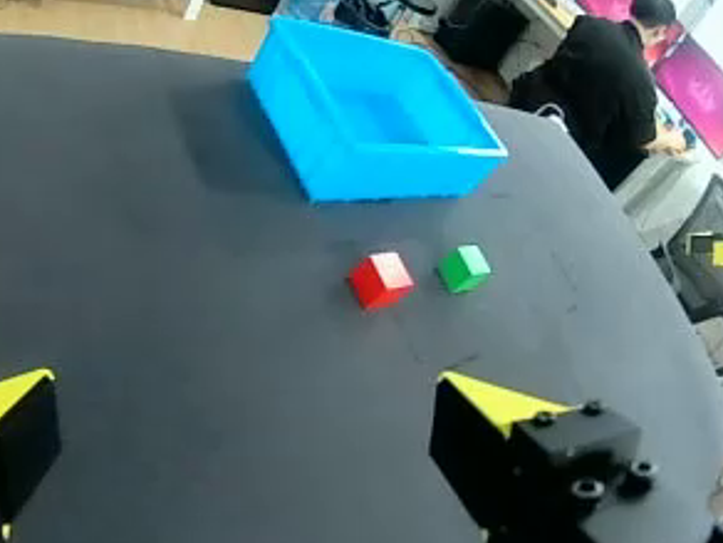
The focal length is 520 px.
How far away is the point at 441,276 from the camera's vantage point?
460mm

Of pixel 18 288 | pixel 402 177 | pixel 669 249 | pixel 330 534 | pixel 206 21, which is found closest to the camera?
pixel 18 288

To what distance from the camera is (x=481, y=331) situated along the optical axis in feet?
1.47

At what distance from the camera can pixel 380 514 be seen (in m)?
0.30

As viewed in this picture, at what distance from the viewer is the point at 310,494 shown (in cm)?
28.2

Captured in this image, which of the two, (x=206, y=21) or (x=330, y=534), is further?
(x=206, y=21)

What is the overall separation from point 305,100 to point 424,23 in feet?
9.22

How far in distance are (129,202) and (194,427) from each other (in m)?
0.16

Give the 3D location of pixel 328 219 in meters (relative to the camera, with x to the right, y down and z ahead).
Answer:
(-0.027, -0.042, 0.419)

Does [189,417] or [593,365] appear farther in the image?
[593,365]

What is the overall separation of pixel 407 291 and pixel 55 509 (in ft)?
0.93

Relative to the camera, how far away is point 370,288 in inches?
15.02

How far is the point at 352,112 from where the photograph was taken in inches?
20.67

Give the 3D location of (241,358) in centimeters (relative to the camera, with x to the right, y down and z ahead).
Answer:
(-7.0, 5.3, 30.6)

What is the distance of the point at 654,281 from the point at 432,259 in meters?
0.56

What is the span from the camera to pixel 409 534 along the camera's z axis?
0.30 meters

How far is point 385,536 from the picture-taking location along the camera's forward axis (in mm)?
292

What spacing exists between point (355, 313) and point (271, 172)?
0.14 meters

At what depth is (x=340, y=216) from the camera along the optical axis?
42.8 cm

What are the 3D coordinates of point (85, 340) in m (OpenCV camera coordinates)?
(-0.146, 0.042, 0.252)

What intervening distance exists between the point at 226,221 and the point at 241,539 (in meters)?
0.21

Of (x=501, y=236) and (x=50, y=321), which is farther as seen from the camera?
(x=501, y=236)

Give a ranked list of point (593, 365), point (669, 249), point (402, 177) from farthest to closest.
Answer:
point (669, 249) > point (593, 365) > point (402, 177)
